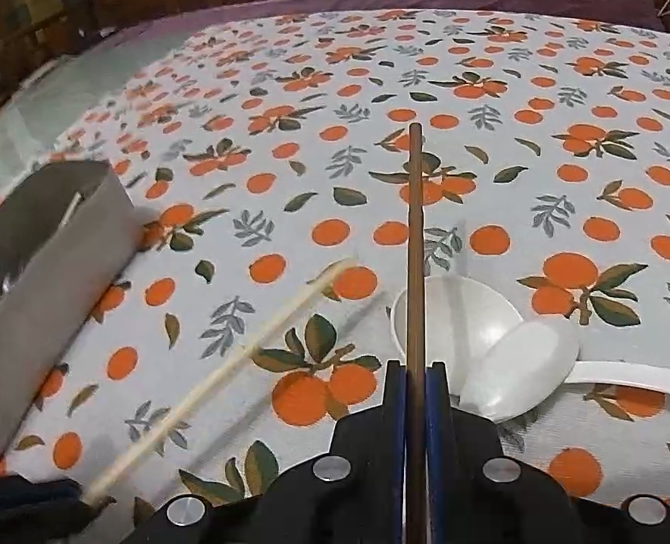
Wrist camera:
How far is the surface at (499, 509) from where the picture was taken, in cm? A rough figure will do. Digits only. 7
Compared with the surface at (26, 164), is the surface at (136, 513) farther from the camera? no
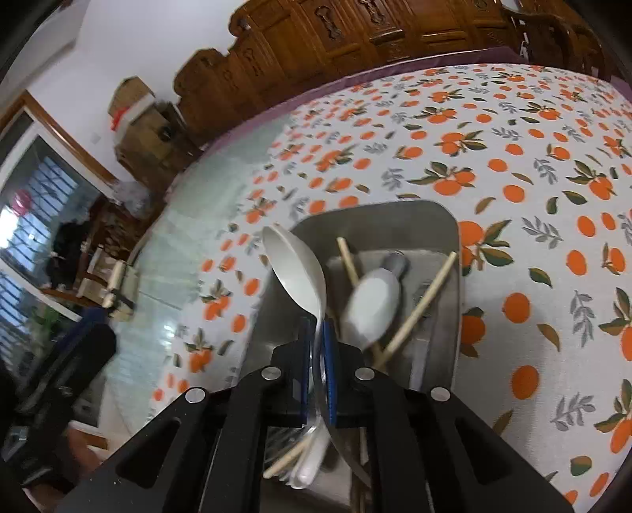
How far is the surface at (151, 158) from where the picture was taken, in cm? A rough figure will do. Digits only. 138
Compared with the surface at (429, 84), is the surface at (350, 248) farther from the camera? no
